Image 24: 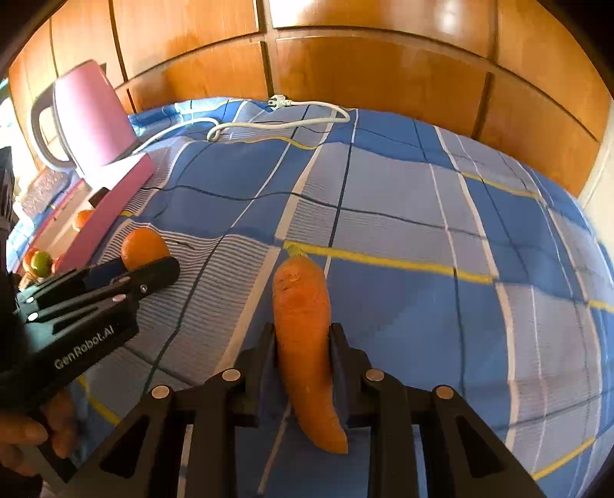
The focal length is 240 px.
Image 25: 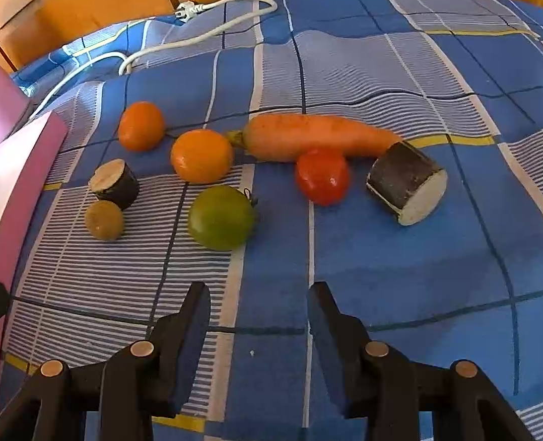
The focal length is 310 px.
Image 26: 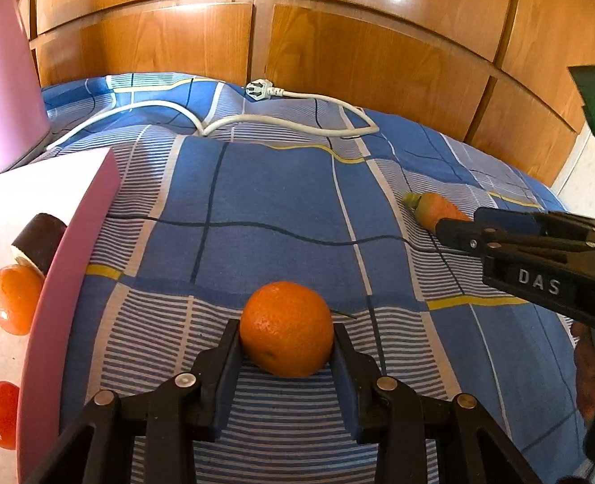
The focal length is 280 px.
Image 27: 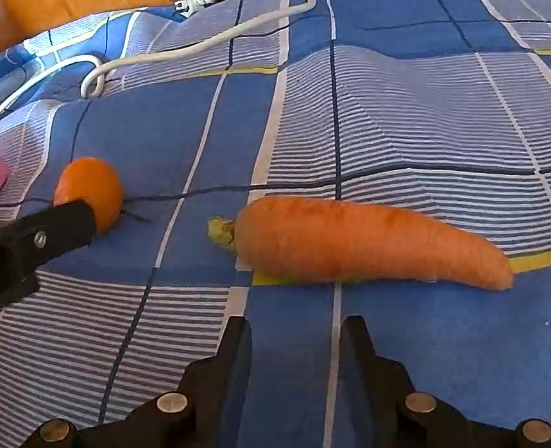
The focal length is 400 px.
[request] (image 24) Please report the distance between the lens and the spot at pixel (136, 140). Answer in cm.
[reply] roughly 33.0 cm
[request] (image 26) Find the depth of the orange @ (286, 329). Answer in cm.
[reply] roughly 9.4 cm
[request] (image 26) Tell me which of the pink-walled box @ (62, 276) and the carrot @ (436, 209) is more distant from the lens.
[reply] the carrot
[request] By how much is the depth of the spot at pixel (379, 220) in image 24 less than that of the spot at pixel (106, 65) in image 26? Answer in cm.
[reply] 9.0 cm
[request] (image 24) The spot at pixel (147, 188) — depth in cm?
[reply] roughly 23.1 cm
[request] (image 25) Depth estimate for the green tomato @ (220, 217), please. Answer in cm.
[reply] roughly 14.6 cm
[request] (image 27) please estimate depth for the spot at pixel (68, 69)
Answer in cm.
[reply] roughly 36.1 cm
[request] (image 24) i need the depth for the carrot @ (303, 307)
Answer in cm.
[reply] roughly 10.5 cm
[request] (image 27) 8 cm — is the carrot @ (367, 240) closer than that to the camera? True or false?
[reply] false
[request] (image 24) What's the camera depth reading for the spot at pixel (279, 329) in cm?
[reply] roughly 10.5 cm
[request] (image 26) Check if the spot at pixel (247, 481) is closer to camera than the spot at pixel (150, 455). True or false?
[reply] false
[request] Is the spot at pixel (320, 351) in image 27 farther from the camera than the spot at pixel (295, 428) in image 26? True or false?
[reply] true
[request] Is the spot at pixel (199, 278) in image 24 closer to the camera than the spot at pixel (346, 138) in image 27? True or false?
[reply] true
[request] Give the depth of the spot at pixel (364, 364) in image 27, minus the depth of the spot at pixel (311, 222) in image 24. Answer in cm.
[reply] -8.9 cm
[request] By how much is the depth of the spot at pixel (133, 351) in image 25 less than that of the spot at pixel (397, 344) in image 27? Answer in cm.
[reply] 4.5 cm
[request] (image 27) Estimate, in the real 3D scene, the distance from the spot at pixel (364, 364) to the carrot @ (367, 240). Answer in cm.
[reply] roughly 4.2 cm
